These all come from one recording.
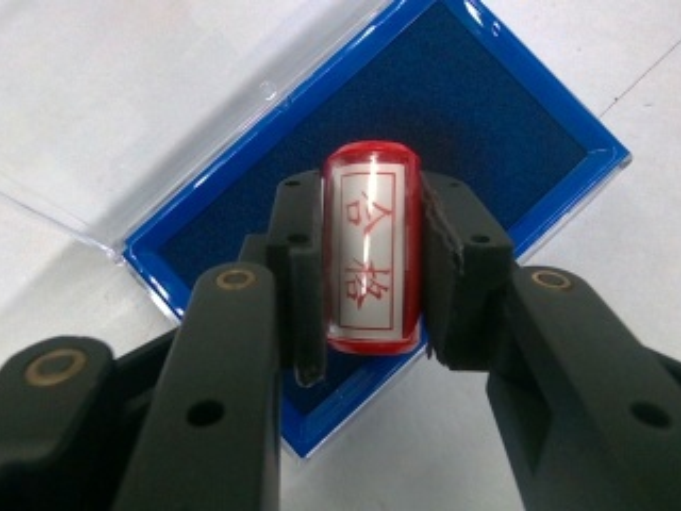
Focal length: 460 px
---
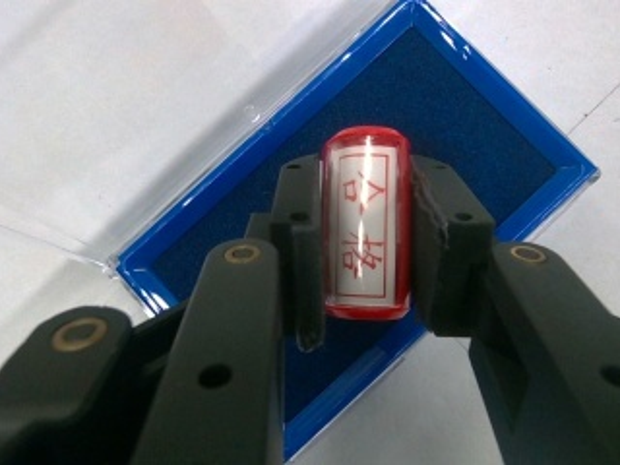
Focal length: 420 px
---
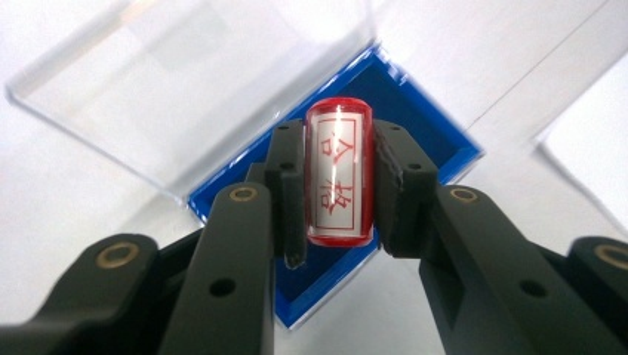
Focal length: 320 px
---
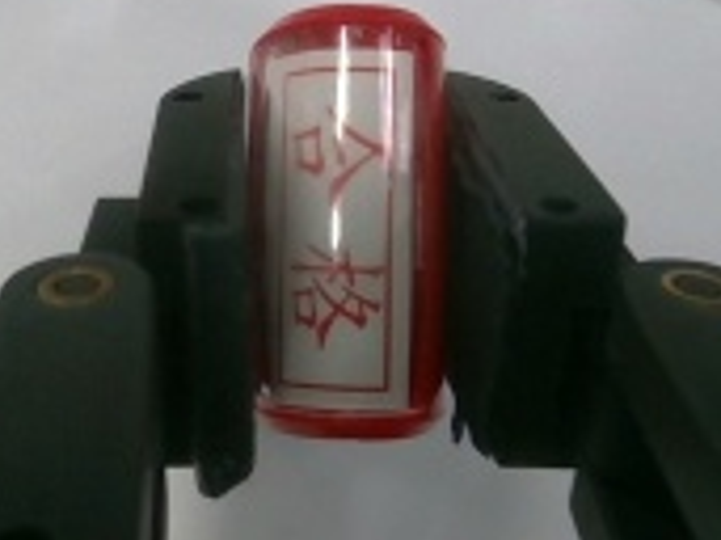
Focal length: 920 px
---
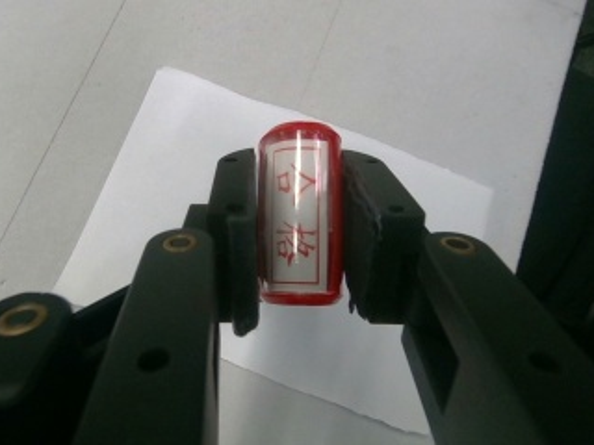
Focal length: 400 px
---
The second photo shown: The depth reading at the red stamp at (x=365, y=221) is 101 mm.
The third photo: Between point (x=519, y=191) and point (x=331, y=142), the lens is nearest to point (x=331, y=142).
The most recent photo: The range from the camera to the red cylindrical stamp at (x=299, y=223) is 102 mm.
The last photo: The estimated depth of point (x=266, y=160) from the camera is 106 mm.
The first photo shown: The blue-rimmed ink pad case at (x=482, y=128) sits 139 mm from the camera.
